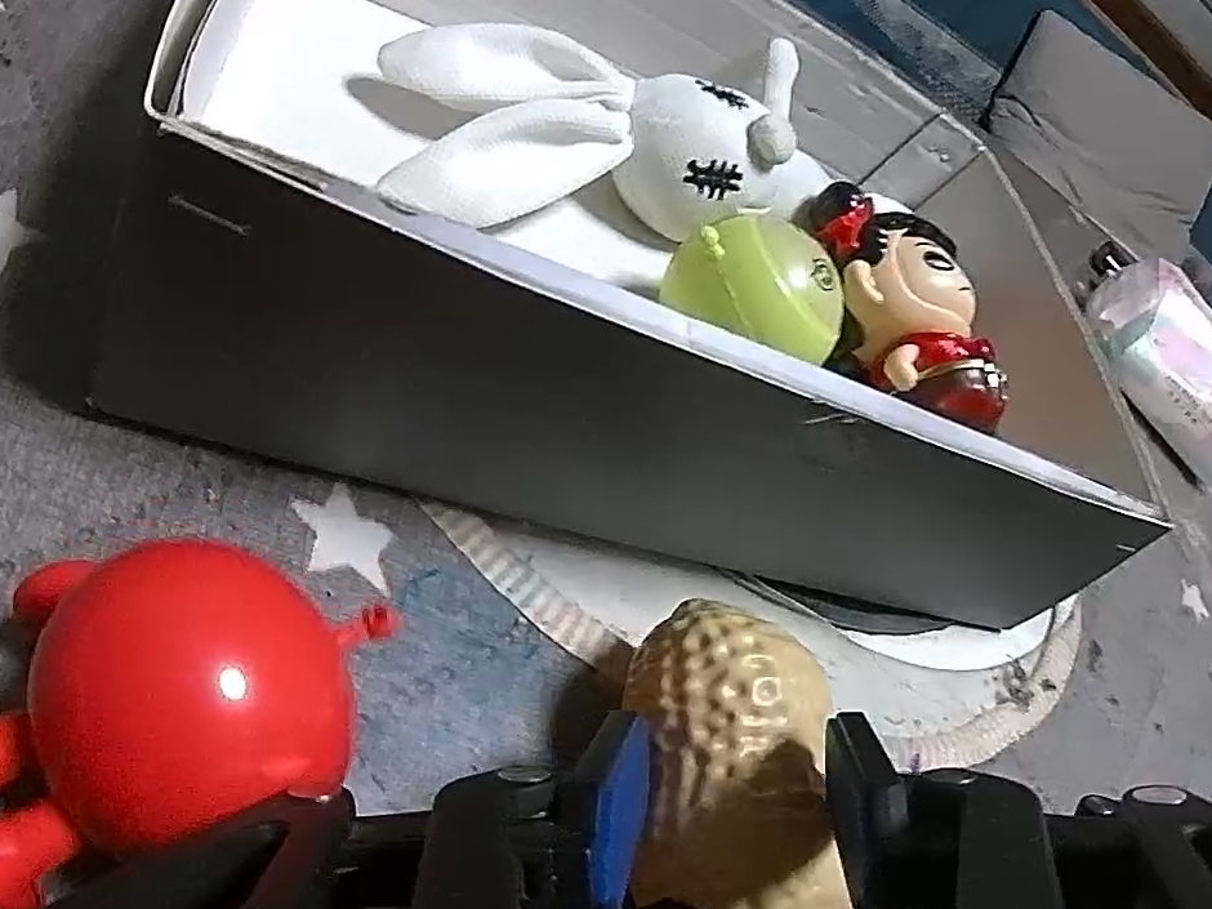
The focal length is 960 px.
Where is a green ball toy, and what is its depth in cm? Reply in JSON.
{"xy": [753, 280], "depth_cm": 23.0}
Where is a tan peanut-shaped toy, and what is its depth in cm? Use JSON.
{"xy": [734, 744], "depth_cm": 15.3}
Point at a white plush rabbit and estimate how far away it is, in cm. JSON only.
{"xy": [593, 128], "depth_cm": 24.8}
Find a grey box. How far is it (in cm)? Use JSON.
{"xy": [527, 399], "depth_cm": 16.9}
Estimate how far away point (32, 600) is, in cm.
11.8
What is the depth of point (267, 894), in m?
0.07
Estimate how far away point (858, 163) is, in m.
0.36
